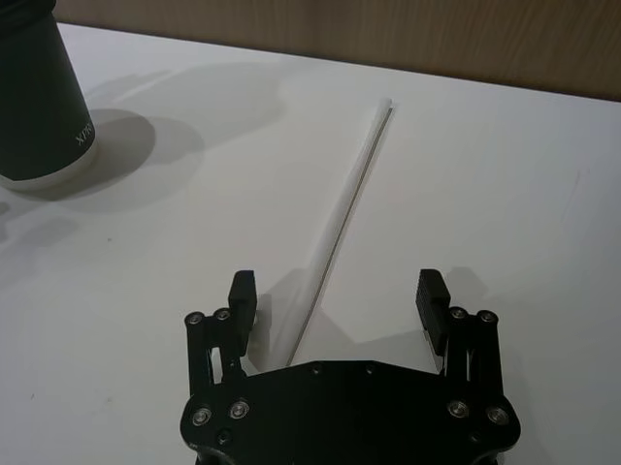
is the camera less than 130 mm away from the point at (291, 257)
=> No.
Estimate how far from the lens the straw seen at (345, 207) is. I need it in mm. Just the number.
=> 227
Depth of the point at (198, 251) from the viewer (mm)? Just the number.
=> 206
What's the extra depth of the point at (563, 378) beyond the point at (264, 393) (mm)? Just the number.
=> 51
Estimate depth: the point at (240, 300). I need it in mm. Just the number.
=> 160
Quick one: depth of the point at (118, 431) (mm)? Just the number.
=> 147
